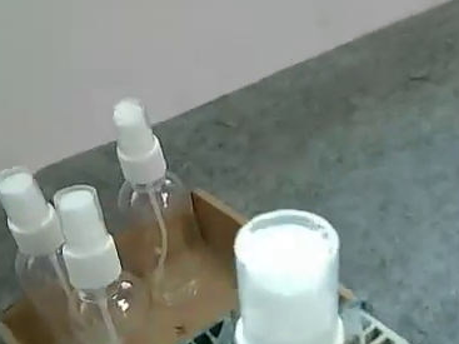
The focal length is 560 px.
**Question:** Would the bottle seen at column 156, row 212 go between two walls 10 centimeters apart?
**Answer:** yes

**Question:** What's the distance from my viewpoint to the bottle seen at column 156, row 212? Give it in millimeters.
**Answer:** ~315 millimeters

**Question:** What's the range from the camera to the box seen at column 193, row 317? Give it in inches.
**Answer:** ~14.2 inches

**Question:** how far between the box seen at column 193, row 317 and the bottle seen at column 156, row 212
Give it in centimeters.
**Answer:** ~8.0 centimeters

